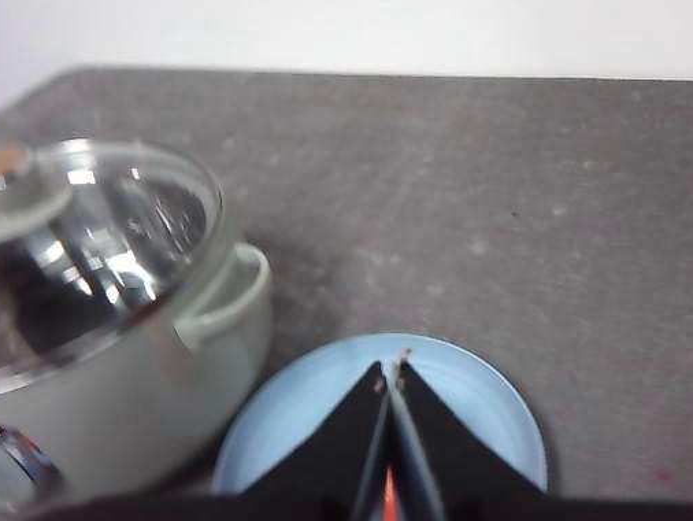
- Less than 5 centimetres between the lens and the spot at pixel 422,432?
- no
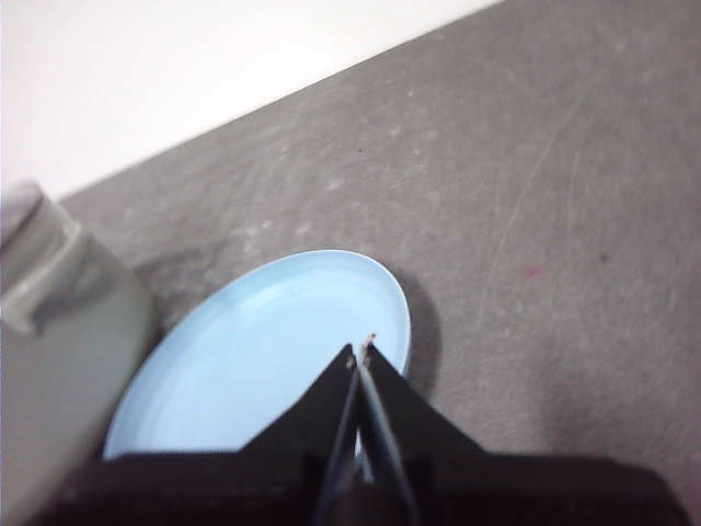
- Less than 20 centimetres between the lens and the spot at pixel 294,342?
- no
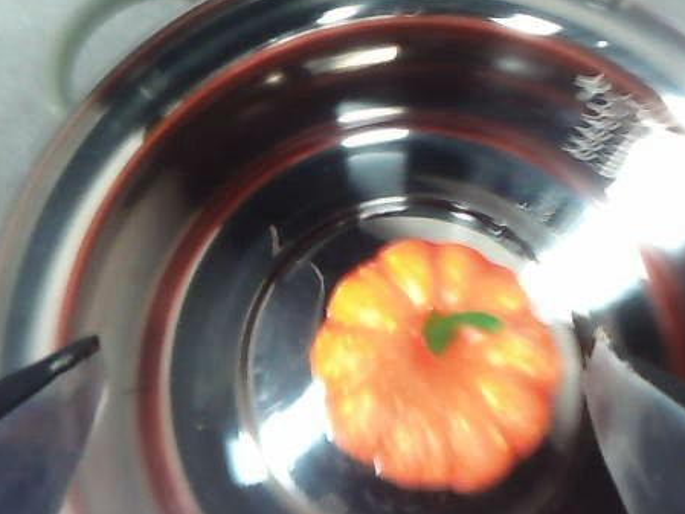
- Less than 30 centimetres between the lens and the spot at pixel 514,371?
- yes
